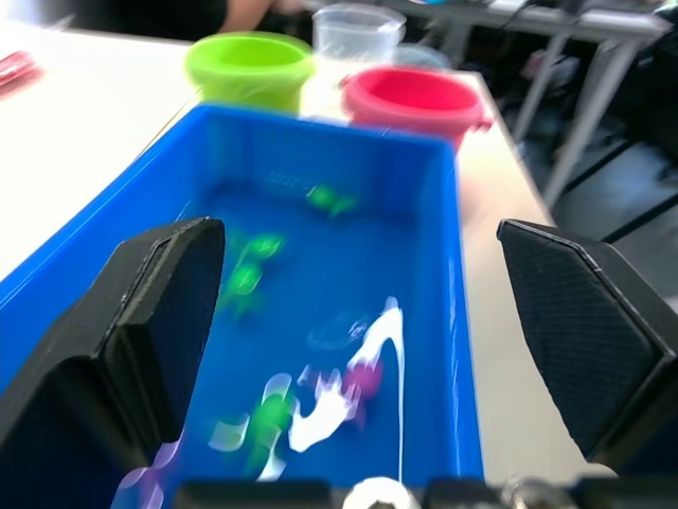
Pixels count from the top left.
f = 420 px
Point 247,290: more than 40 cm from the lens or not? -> no
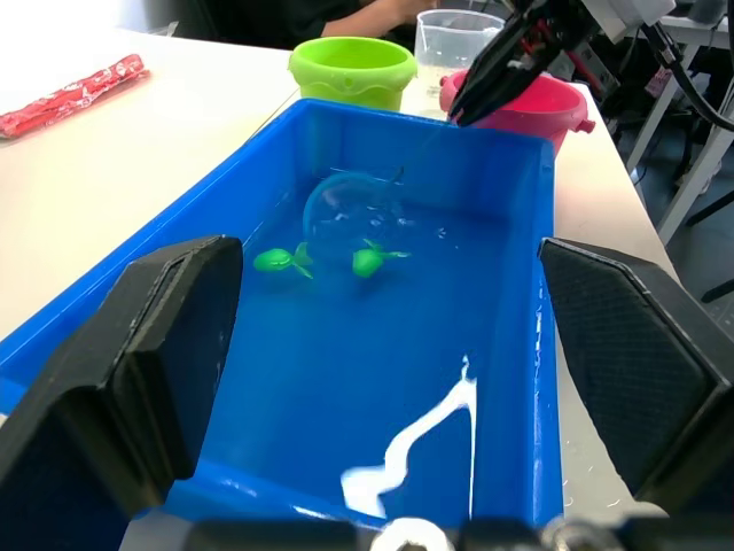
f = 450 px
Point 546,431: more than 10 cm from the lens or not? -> yes
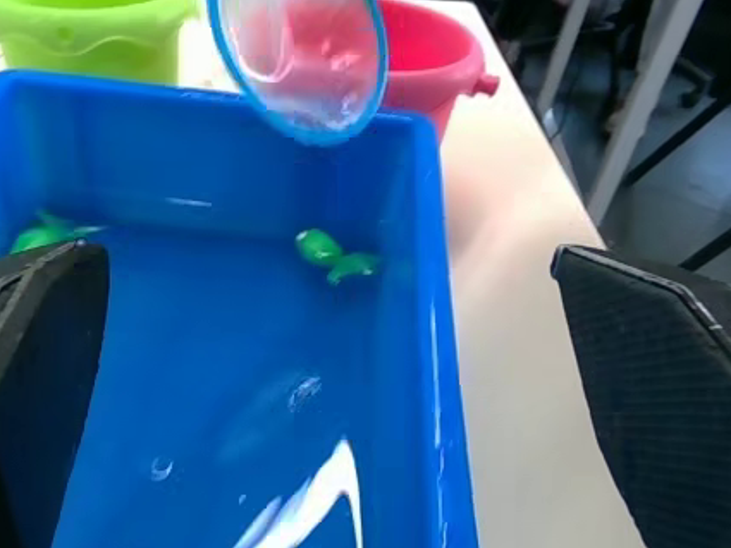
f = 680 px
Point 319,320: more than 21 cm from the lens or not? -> yes
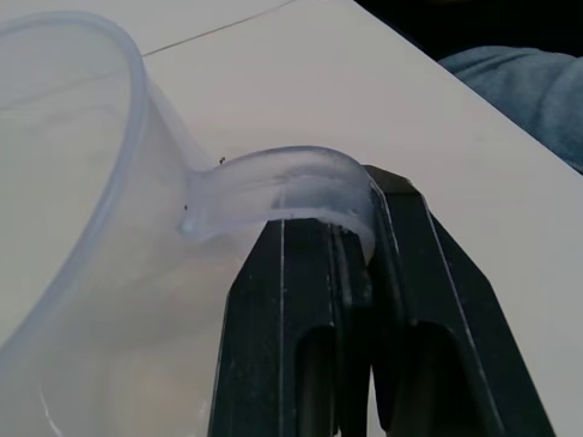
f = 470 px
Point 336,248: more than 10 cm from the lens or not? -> no
